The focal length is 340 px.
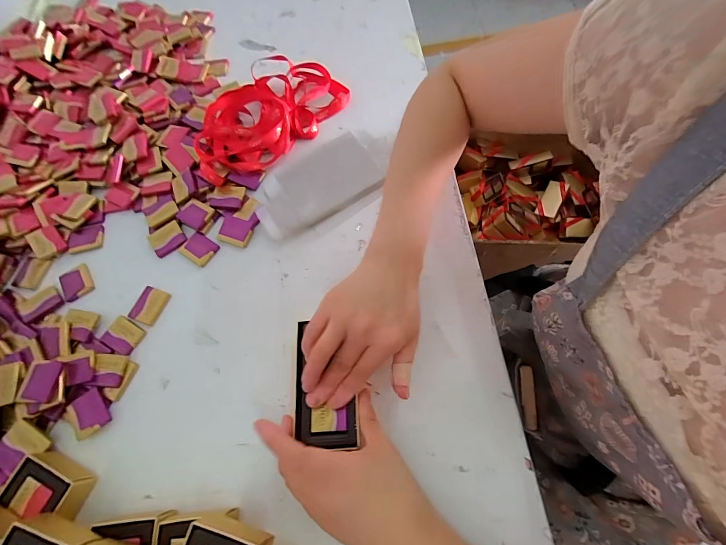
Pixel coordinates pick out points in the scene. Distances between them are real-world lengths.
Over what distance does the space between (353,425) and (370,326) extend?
9.2cm

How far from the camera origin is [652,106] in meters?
0.188

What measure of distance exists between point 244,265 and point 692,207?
0.381 m

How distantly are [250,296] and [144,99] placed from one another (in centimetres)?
36.1

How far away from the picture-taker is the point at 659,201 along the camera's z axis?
0.194 metres

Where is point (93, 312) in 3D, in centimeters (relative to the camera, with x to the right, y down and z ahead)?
(-30.4, 4.5, 38.1)

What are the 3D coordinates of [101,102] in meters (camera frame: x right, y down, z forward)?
(-0.369, -0.239, 0.476)

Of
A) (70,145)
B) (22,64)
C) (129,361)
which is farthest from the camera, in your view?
(22,64)

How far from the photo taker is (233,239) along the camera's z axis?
1.318 feet

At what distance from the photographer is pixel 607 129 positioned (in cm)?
22.1

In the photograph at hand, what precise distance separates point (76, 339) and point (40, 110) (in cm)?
38.7

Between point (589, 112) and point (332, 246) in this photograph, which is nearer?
point (589, 112)

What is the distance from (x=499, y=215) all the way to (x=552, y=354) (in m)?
0.645

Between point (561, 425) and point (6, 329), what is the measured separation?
65.2 cm

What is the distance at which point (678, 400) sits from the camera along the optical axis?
8.19 inches

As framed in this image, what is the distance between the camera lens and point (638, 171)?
0.205 metres

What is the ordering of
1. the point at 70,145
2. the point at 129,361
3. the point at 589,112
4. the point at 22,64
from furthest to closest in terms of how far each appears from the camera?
the point at 22,64 → the point at 70,145 → the point at 129,361 → the point at 589,112

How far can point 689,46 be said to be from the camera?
0.169 metres

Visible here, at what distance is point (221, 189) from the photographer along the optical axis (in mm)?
427

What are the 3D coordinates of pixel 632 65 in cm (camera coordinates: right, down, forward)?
(15.5, -11.9, 19.4)

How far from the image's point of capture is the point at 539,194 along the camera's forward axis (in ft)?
3.445

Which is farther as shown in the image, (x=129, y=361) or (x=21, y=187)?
(x=21, y=187)
